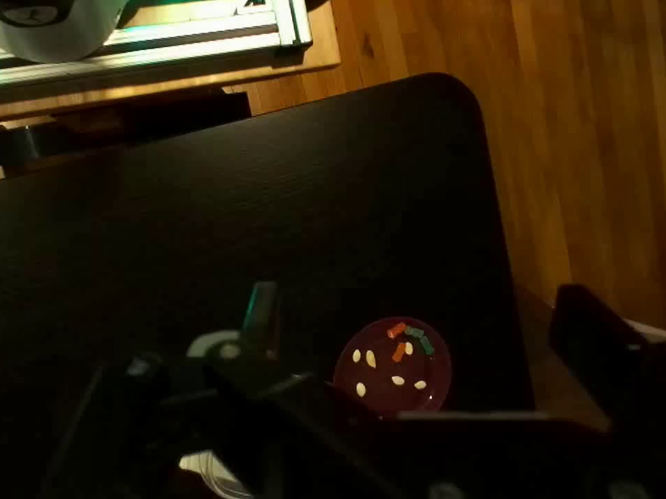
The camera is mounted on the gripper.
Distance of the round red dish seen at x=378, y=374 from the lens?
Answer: 0.74m
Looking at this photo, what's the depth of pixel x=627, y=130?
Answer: 1.84m
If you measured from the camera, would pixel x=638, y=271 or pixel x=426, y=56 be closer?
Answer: pixel x=426, y=56
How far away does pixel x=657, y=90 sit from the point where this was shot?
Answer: 1.85m
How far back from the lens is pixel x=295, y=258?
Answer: 0.68m
